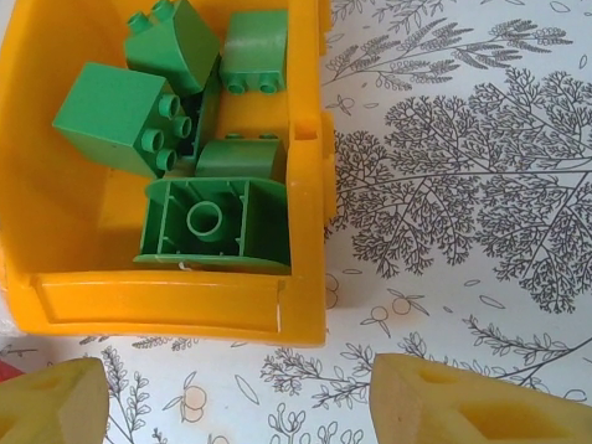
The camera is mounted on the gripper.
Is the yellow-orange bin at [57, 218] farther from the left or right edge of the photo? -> right
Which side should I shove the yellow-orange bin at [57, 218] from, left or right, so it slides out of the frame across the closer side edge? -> right
